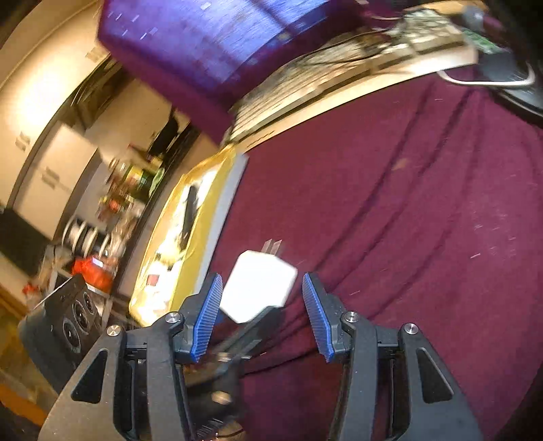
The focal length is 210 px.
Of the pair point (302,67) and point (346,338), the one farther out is point (302,67).
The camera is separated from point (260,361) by 12.4 cm.
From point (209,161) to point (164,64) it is 25.7 cm.
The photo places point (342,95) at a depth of 20.4 cm.
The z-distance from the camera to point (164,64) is 31.1 cm.
